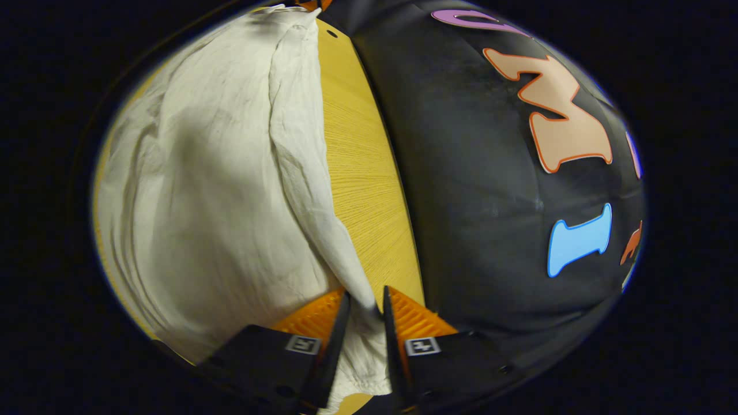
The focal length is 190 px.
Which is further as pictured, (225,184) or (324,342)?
(225,184)

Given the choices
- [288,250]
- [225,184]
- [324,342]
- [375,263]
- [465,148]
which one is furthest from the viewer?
[465,148]

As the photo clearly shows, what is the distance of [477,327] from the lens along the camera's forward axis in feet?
1.39

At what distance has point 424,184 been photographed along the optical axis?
1.396ft

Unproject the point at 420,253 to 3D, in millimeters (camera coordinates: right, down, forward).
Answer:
(136, 129, 480)

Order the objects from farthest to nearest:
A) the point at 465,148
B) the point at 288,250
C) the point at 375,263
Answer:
the point at 465,148 → the point at 375,263 → the point at 288,250

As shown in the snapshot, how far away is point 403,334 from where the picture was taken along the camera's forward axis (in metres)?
0.07

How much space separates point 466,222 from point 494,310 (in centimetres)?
33.5

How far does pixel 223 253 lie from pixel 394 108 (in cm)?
49.1

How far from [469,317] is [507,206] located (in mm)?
408

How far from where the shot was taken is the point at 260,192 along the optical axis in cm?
10.1

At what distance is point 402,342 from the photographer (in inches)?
2.60

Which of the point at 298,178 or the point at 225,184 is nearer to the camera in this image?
the point at 225,184

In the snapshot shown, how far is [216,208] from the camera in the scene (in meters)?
0.08

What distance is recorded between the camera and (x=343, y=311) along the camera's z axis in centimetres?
10.0

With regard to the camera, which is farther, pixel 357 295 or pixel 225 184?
pixel 357 295

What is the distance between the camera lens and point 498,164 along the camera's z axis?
12.32 inches

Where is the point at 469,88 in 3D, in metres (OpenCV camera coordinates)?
(0.225, -0.317, 0.283)

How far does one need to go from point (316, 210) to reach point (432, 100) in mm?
415

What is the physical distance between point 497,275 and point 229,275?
51.2cm

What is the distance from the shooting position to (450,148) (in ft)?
1.20

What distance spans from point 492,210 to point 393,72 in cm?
47.5

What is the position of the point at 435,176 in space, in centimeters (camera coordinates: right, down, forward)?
(15.1, -9.5, 40.5)
